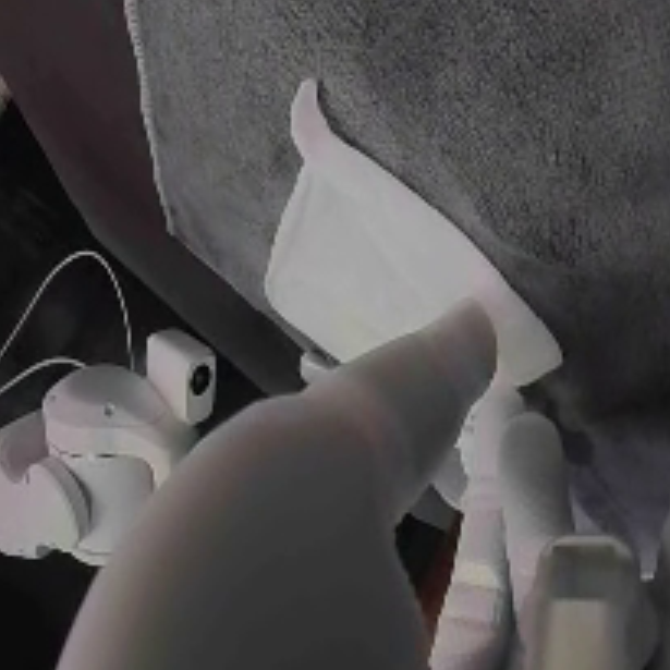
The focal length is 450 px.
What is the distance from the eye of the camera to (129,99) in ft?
0.696

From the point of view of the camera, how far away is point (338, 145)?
0.129m

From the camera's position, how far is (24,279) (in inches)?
42.35

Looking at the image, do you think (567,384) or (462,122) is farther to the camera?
(567,384)

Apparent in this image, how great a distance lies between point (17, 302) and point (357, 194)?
49.94 inches

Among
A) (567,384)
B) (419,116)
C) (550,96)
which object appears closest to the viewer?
(550,96)

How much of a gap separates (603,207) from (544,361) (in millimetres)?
54

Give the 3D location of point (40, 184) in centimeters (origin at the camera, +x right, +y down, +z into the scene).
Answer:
(-78.4, -37.1, 108.4)

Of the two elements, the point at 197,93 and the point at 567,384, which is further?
the point at 197,93

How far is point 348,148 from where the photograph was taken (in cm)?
12.8

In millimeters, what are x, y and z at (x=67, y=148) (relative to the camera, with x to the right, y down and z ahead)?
(-227, -140, 350)

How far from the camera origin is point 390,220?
0.136 meters

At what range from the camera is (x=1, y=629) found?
3.262 feet

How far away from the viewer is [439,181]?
0.372 feet

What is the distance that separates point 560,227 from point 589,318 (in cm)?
2.4

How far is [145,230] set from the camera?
39.0 centimetres

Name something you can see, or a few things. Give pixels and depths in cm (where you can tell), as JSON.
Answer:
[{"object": "mask", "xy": [374, 263]}, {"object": "mat", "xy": [521, 86], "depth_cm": 7.9}]

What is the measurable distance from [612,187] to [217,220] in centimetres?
20.5
